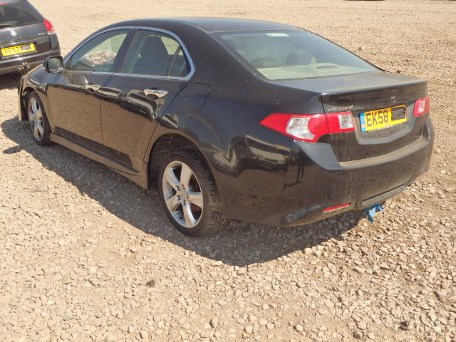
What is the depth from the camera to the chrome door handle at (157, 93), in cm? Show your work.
Edge pixels: (143, 91), (166, 94)
Actual span parallel to the image plane ~ 16.1 cm
Span in pixels = sqrt((166 - 143)**2 + (94 - 91)**2) = 23 px
Focal length ~ 470 px
Distance from the camera = focal length * actual span / span in pixels = 470 * 16.1 / 23 = 329.0 cm
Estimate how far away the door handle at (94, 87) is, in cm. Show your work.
Edge pixels: (85, 87), (101, 87)
Actual span parallel to the image plane ~ 12.9 cm
Span in pixels = 101 - 85 = 16 px
Distance from the camera = focal length * actual span / span in pixels = 470 * 12.9 / 16 = 378.9 cm
